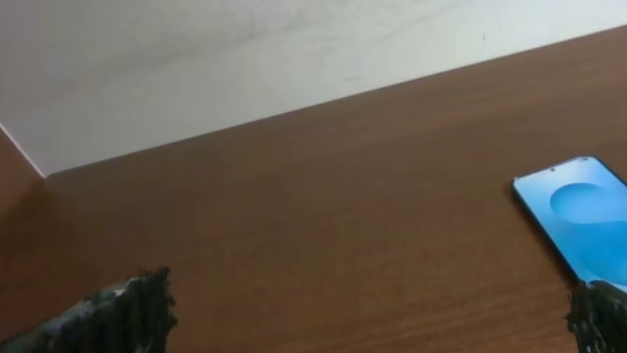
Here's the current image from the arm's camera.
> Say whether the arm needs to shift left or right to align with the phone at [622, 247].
right
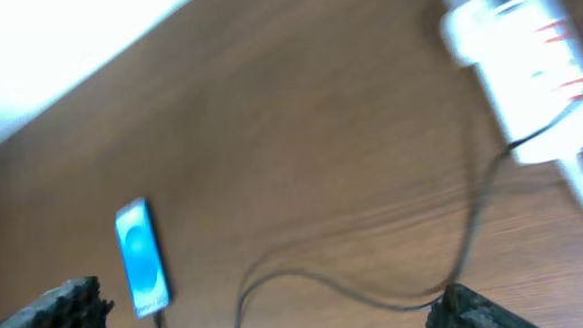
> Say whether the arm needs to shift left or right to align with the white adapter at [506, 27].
right
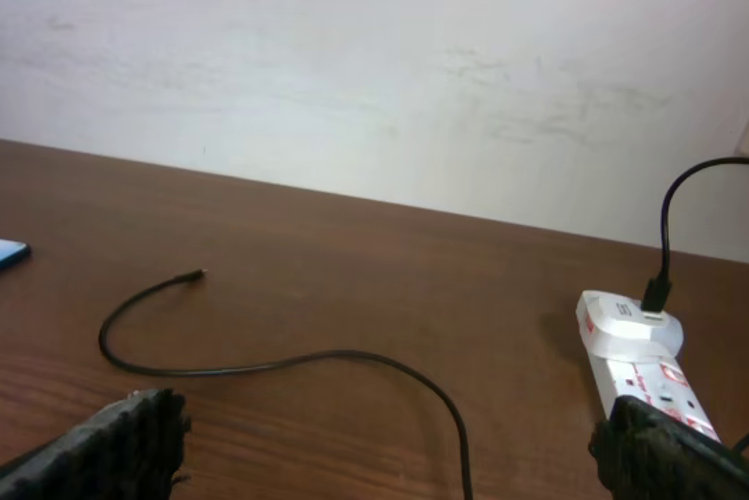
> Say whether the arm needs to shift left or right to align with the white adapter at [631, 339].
right
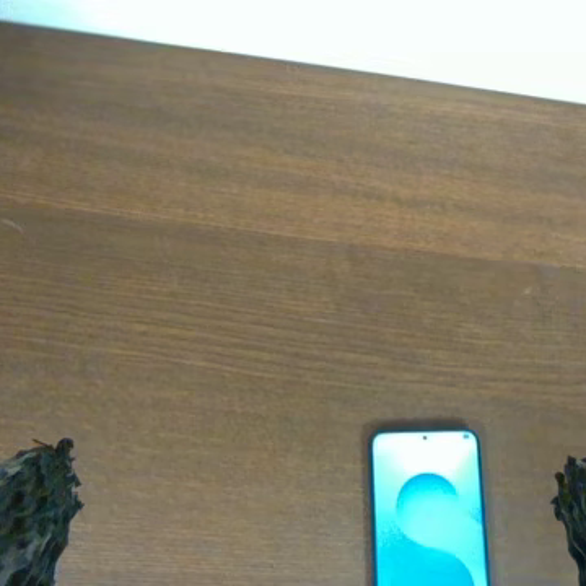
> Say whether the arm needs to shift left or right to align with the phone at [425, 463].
right
